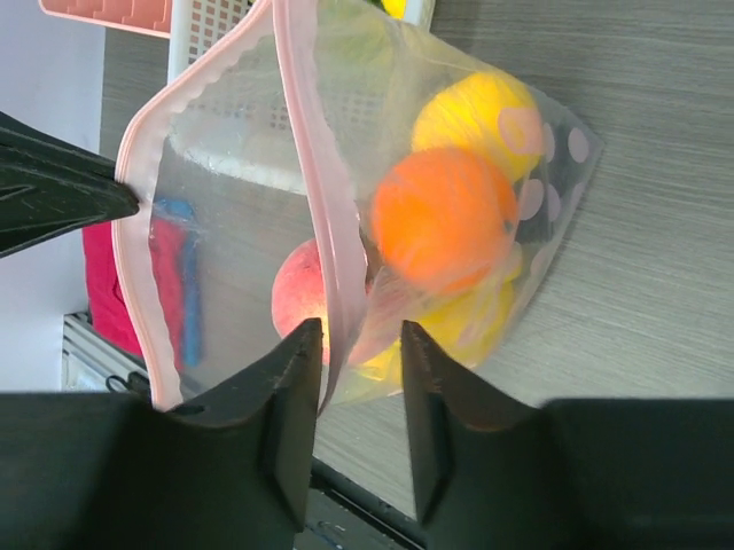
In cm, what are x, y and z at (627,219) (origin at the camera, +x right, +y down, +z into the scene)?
(20.6, -4.4, 35.5)

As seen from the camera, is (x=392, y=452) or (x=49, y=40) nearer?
(x=392, y=452)

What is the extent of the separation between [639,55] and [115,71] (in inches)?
26.49

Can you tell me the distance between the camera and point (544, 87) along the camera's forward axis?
14.65 inches

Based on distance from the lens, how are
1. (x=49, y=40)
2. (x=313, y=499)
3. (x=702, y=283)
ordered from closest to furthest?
(x=702, y=283) < (x=313, y=499) < (x=49, y=40)

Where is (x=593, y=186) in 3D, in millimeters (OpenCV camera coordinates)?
(183, -72, 364)

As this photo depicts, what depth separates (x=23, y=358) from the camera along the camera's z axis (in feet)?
2.58

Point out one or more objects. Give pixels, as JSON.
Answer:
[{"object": "zipper strip", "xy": [304, 150]}]

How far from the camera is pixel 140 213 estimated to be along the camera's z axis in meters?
0.20

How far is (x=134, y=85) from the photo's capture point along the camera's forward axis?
0.64 m

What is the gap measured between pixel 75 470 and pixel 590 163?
39.8 centimetres

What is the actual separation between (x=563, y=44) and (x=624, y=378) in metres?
0.28

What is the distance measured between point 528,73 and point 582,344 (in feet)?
0.77

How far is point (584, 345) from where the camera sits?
1.259ft

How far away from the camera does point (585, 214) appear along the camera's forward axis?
370 mm

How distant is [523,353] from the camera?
41.1 cm

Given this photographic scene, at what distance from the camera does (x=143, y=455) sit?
1.41 inches

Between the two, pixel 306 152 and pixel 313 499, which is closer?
pixel 306 152
